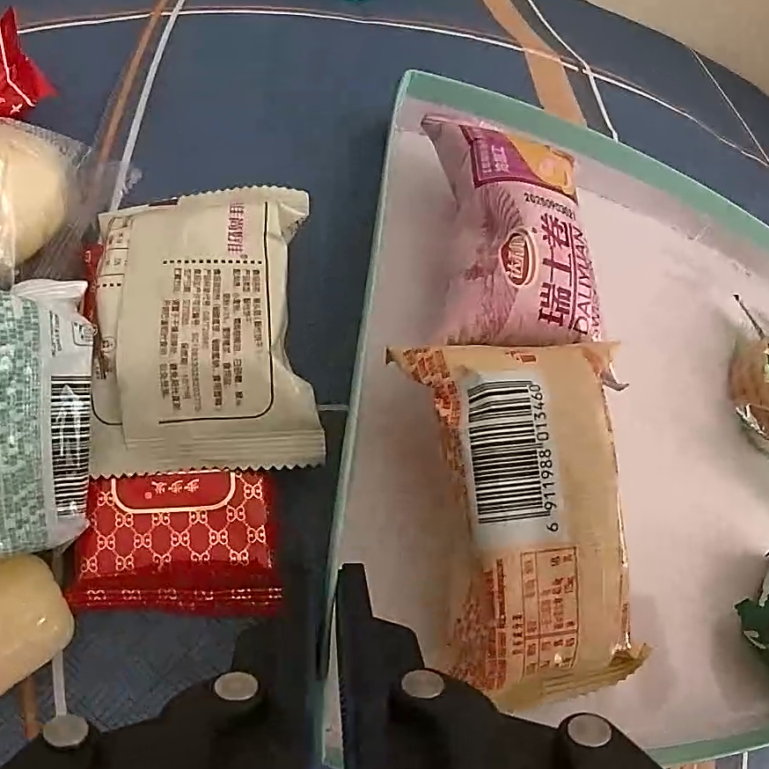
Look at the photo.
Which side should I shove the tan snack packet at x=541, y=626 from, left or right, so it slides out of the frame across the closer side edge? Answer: Left
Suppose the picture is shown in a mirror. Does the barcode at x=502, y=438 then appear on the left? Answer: Yes
